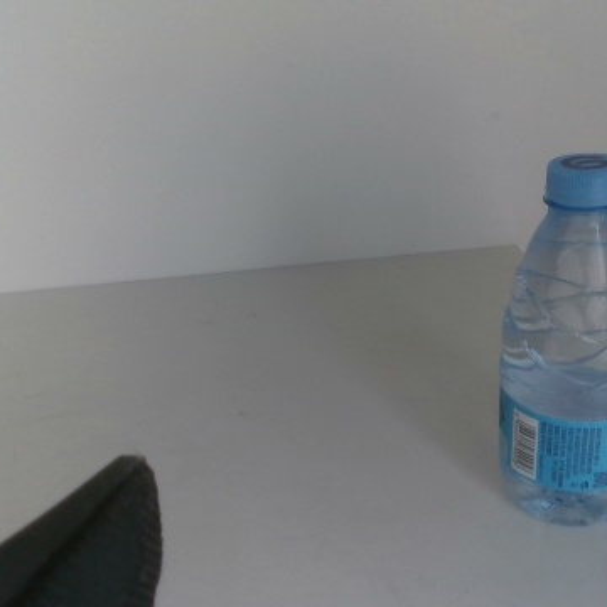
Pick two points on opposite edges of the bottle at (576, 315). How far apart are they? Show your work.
Actual span: about 16.4 cm
Edges: (576, 155), (576, 525)
Span in the image = 525 - 155 = 370 px
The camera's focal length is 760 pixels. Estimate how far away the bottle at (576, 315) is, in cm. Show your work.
Depth = focal length * actual span / span in the image = 760 * 16.4 / 370 = 33.7 cm
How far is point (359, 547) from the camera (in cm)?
34.3
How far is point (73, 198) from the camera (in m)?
0.605
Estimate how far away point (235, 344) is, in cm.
52.4
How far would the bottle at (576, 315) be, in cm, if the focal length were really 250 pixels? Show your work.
Depth = focal length * actual span / span in the image = 250 * 16.4 / 370 = 11.1 cm
